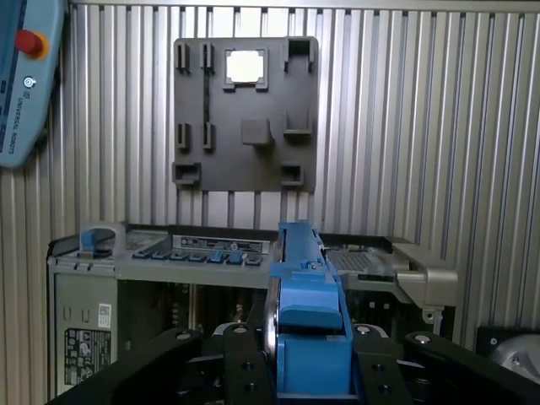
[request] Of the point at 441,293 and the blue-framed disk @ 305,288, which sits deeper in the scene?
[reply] the point at 441,293
